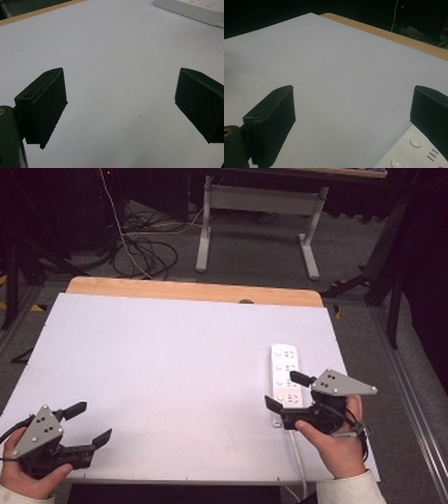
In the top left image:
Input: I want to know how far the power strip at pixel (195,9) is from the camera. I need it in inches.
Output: 14.6
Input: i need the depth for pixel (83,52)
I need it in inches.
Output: 11.7
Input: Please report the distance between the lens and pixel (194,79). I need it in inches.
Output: 3.5
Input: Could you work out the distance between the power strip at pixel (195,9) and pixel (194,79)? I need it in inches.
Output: 14.5
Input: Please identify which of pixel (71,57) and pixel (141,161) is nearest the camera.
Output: pixel (141,161)
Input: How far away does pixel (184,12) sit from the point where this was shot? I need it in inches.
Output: 15.5
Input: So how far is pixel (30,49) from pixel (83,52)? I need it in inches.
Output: 4.5
